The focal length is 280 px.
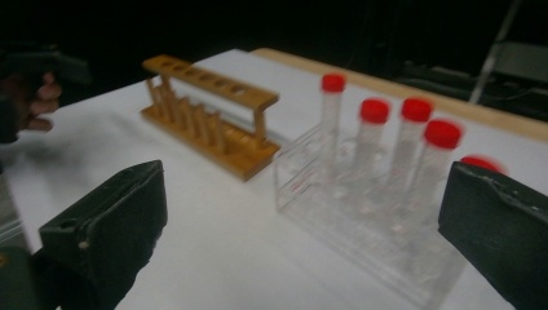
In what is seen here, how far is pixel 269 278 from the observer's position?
0.762 ft

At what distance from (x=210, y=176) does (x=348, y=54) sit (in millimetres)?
1410

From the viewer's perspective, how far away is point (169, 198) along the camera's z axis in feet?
1.02

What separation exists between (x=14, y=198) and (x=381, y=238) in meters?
0.40

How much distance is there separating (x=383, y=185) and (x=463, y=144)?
22.0 centimetres

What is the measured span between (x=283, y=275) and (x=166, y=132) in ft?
0.94

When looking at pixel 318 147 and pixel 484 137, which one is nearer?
pixel 318 147

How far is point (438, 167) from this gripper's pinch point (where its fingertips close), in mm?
120

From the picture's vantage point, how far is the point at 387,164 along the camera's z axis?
0.24 meters

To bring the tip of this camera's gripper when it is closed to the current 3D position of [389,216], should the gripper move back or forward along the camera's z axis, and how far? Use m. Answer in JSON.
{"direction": "forward", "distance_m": 0.079}

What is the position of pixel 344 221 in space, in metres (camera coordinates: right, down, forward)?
(0.068, 0.064, 0.269)

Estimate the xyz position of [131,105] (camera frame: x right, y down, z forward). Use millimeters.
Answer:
(-255, -89, 501)

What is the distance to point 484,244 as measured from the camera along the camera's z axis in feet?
0.24

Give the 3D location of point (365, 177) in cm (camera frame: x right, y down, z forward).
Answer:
(7.3, 1.8, 22.4)

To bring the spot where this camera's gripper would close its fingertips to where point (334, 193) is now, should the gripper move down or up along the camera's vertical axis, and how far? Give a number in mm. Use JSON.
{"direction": "down", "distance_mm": 23}

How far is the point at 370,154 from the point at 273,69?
434mm

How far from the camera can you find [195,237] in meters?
0.27

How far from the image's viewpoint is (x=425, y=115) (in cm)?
19.1

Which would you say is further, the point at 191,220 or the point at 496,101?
the point at 496,101

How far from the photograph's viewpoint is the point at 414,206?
198mm

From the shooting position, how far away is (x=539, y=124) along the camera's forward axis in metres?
0.42

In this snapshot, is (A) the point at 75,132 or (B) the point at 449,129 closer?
(B) the point at 449,129

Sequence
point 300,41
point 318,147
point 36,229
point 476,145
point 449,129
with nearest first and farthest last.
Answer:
point 449,129 < point 318,147 < point 36,229 < point 476,145 < point 300,41

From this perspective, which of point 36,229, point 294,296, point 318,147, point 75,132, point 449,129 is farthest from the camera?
point 75,132

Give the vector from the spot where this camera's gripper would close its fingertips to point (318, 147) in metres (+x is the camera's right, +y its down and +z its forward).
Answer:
(0.033, -0.013, 0.149)

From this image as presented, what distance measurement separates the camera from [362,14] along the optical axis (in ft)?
4.59

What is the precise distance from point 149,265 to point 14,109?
0.18 metres
